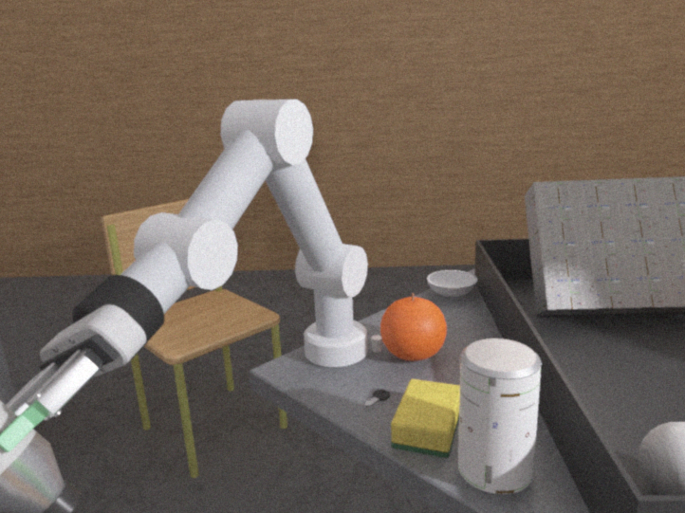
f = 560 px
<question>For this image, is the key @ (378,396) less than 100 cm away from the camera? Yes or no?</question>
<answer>Yes</answer>
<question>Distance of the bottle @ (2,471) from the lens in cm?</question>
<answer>34.6</answer>
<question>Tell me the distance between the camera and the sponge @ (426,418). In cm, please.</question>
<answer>55.3</answer>
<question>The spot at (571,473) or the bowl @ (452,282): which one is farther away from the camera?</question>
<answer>bowl @ (452,282)</answer>
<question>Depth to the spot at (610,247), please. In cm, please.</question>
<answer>79.0</answer>
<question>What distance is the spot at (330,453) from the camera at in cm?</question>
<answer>199.0</answer>
